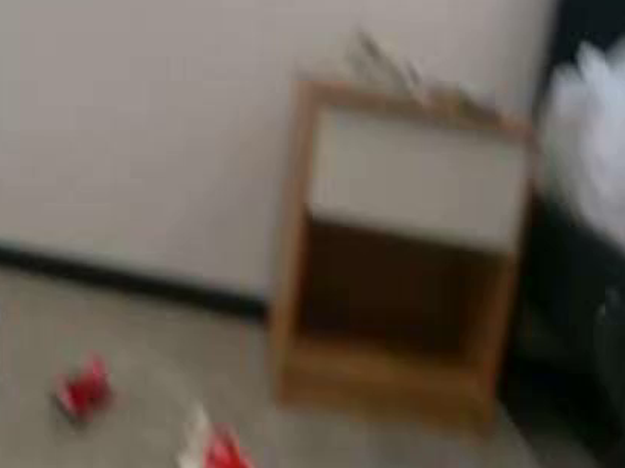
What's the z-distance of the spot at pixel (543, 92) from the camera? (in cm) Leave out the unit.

162

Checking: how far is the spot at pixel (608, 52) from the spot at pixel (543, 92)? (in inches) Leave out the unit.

5

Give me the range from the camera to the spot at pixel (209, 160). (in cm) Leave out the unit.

163

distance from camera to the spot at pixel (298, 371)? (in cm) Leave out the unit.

137

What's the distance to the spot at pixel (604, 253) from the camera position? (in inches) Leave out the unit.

48

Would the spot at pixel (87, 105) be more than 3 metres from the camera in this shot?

no

